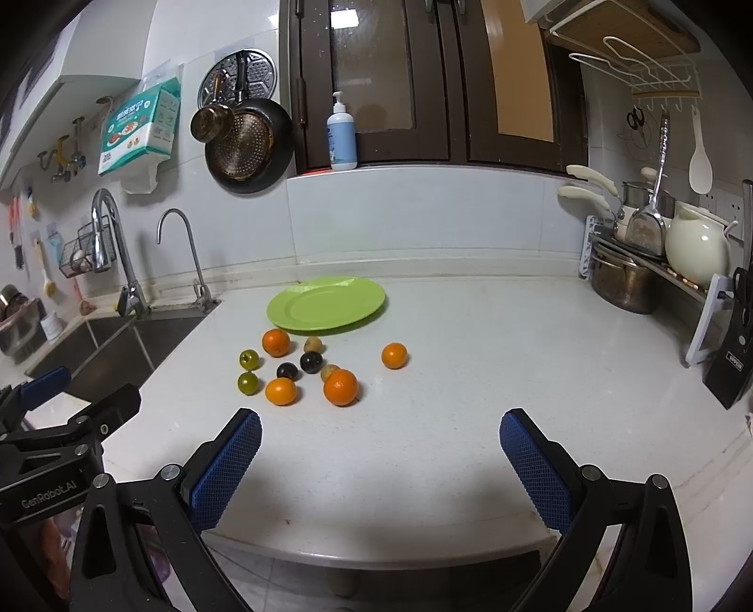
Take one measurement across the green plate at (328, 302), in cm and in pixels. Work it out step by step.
Actual size ≈ 21.7 cm
Edge pixels: (268, 317), (382, 289)
Size in pixels = √((382 − 268)² + (317 − 289)²) = 117 px
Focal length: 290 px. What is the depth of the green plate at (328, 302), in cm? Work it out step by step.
Depth = focal length × actual size ÷ size in pixels = 290 × 21.7 ÷ 117 = 53.8 cm
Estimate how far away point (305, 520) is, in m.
0.194
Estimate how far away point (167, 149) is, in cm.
45.8
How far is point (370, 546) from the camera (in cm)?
17.4
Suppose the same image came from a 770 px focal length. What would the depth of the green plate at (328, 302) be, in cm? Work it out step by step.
Depth = focal length × actual size ÷ size in pixels = 770 × 21.7 ÷ 117 = 142.8 cm
